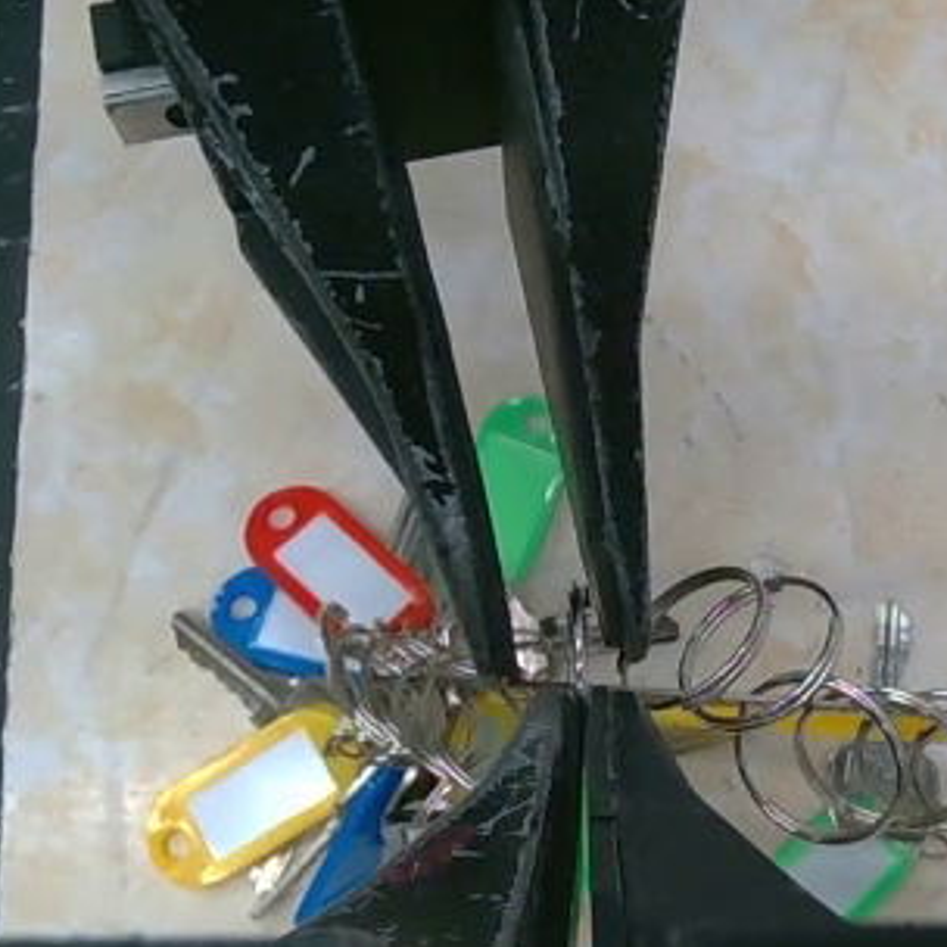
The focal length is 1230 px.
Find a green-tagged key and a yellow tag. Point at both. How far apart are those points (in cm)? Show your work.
Green-tagged key: pixel (518, 440), depth ≈ 27.4 cm
Yellow tag: pixel (275, 783), depth ≈ 25.2 cm
Offset across the image ≈ 8.7 cm
Depth offset = 27.4 - 25.2 = 2.2 cm
Distance = √(offset across the image² + depth offset²) = √(8.7² + 2.2²) = 9.0 cm
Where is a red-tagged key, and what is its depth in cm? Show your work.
Position in the image: (309, 543)
Edges: (304, 609), (372, 533)
Size in pixels = √((372 - 304)² + (609 - 533)²) = 102 px
Actual size ≈ 2.2 cm
Distance from the camera = focal length · actual size / size in pixels = 1230 · 2.2 / 102 = 26.5 cm
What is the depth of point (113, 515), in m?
0.265
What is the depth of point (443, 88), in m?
0.162
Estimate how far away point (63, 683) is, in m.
0.254
